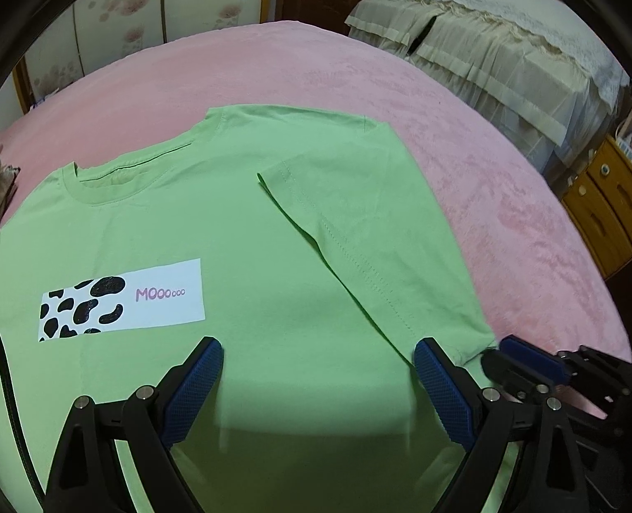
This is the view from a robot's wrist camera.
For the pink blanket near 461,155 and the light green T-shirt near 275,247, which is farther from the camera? the pink blanket
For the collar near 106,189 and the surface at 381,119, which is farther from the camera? the surface at 381,119
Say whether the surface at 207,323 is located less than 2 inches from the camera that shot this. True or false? false
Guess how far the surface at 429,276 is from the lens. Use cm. 13.1 centimeters
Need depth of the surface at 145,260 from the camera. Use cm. 12.1 centimeters
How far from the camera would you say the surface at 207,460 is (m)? 0.075 meters
